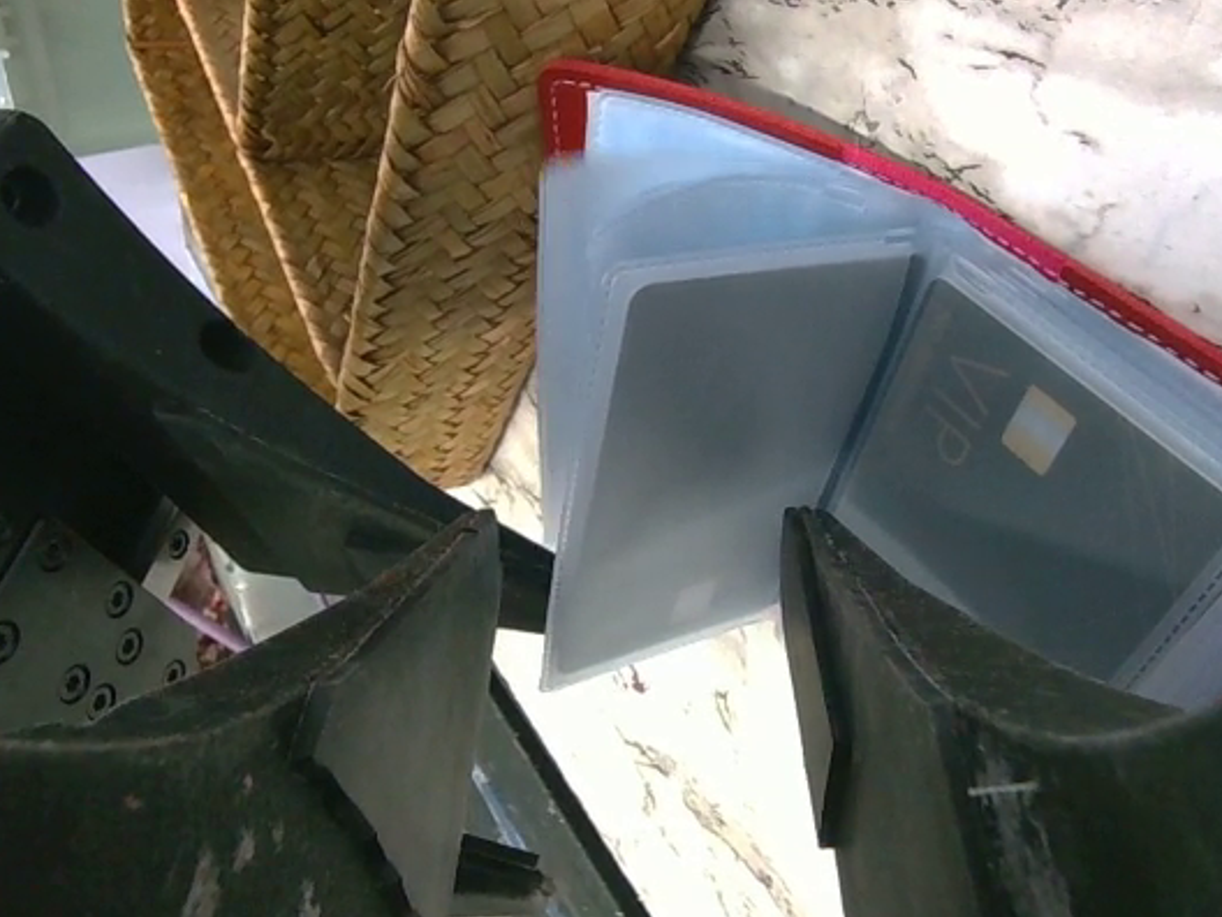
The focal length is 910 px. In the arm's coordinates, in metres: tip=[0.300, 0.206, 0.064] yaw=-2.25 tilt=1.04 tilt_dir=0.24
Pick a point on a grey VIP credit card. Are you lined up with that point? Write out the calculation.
Grey VIP credit card: pixel (1061, 524)
Going straight down, the gripper lands at: (657, 524)
Error right in the picture ≈ 0.051 m
Error up in the picture ≈ 0.009 m
Picture right, in the arm's axes = (cos(yaw), sin(yaw)) = (cos(-2.25), sin(-2.25)) = (-0.628, -0.778)
Picture up, in the arm's axes = (-sin(yaw), cos(yaw)) = (0.778, -0.628)
Move = error right × picture right + error up × picture up = 0.051 × (-0.628, -0.778) + 0.009 × (0.778, -0.628) = (-0.025, -0.045) m
New position = tip + move = (0.300, 0.206) + (-0.025, -0.045) = (0.275, 0.161) m
Distance to move = √((-0.025)² + (-0.045)²) = 0.051 m
Lined up (within 0.02 m)? 0.051 ≥ 0.02, so no
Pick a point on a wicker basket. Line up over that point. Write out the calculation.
Wicker basket: pixel (352, 10)
Going straight down, the gripper lands at: (657, 524)
Error right in the picture ≈ -0.147 m
Error up in the picture ≈ 0.092 m
Picture right, in the arm's axes = (cos(yaw), sin(yaw)) = (cos(-2.25), sin(-2.25)) = (-0.628, -0.778)
Picture up, in the arm's axes = (-sin(yaw), cos(yaw)) = (0.778, -0.628)
Move = error right × picture right + error up × picture up = -0.147 × (-0.628, -0.778) + 0.092 × (0.778, -0.628) = (0.164, 0.057) m
New position = tip + move = (0.300, 0.206) + (0.164, 0.057) = (0.464, 0.263) m
Distance to move = √(0.164² + 0.057²) = 0.174 m
Already lined up (within 0.02 m)? 0.174 ≥ 0.02, so no
